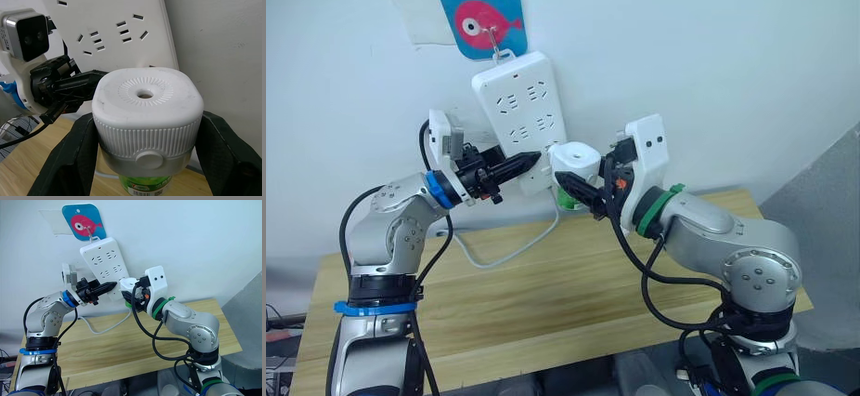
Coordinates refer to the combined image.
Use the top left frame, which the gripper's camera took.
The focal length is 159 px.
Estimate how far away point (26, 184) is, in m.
0.385
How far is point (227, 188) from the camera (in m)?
0.064
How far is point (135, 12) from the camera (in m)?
0.104
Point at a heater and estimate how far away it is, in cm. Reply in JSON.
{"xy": [148, 106], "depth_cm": 7.4}
